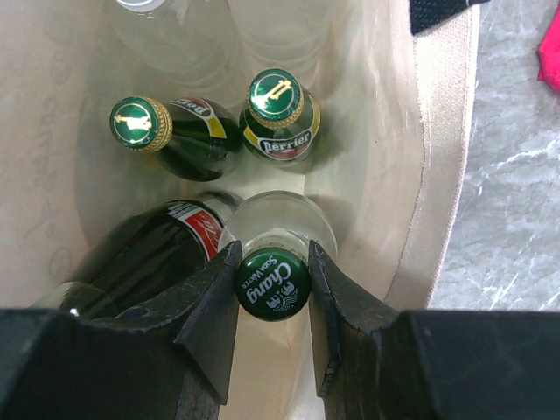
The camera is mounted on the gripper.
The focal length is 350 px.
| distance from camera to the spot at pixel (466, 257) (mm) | 364 |
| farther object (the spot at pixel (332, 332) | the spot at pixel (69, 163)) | spot at pixel (69, 163) |
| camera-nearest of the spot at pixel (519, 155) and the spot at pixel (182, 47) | spot at pixel (182, 47) |
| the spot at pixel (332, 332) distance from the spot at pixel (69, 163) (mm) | 202 |
